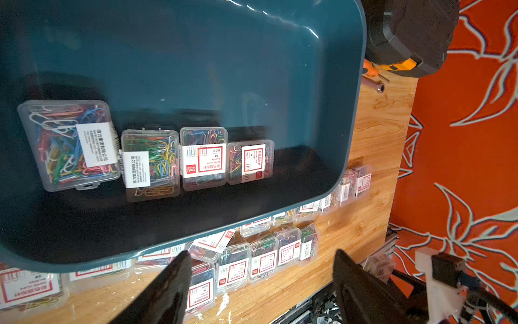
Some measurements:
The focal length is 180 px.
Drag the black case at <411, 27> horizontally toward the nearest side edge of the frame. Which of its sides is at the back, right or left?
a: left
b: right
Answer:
a
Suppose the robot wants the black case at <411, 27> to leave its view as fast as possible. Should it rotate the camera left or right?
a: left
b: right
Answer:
a
